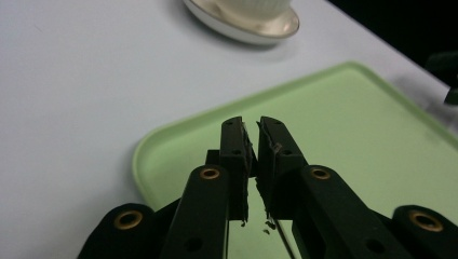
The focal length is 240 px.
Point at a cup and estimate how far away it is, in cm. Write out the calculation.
Position in the image: (259, 11)
Opposite edges: (221, 11), (284, 11)
Span in the image = 284 − 221 = 63 px
True span ≈ 8.0 cm
Depth = focal length × true span ÷ span in the image = 240 × 8.0 ÷ 63 = 30.5 cm
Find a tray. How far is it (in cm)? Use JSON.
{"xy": [364, 134], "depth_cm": 27.6}
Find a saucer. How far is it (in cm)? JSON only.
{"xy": [256, 32], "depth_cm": 28.0}
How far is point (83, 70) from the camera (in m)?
0.203
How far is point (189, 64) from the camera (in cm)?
25.4
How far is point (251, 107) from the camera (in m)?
0.239
